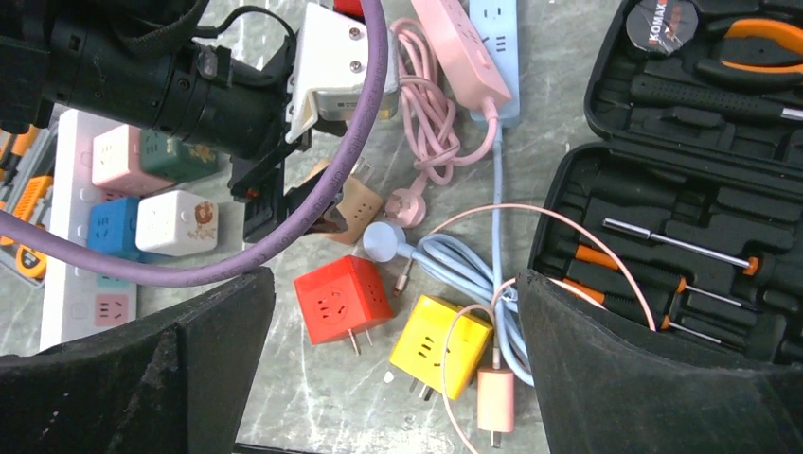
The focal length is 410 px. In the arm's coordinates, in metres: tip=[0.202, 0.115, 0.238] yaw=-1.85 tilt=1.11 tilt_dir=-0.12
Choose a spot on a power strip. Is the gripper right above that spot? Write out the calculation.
Power strip: at (90, 300)
Where the gripper would land: (481, 298)
Error right in the image: about -0.405 m
Error up in the image: about -0.001 m
Image right, in the arm's axes = (cos(yaw), sin(yaw)) = (cos(-1.85), sin(-1.85)) = (-0.276, -0.961)
Image up, in the arm's axes = (-sin(yaw), cos(yaw)) = (0.961, -0.276)
Move = error right * image right + error up * image up = -0.405 * (-0.276, -0.961) + (-0.001) * (0.961, -0.276) = (0.111, 0.389) m
Goal = tip + move = (0.202, 0.115) + (0.111, 0.389) = (0.313, 0.504) m
Length of the move = sqrt(0.111^2 + 0.389^2) = 0.405 m
Lined up (within 0.02 m)? 0.405 >= 0.02, so no
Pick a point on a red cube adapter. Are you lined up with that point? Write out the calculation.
Red cube adapter: at (341, 295)
Where the gripper would land: (481, 298)
Error right in the image: about -0.110 m
Error up in the image: about 0.002 m
Image right, in the arm's axes = (cos(yaw), sin(yaw)) = (cos(-1.85), sin(-1.85)) = (-0.276, -0.961)
Image up, in the arm's axes = (-sin(yaw), cos(yaw)) = (0.961, -0.276)
Move = error right * image right + error up * image up = -0.110 * (-0.276, -0.961) + 0.002 * (0.961, -0.276) = (0.032, 0.105) m
Goal = tip + move = (0.202, 0.115) + (0.032, 0.105) = (0.234, 0.220) m
Length of the move = sqrt(0.032^2 + 0.105^2) = 0.110 m
Lined up (within 0.02 m)? 0.110 >= 0.02, so no
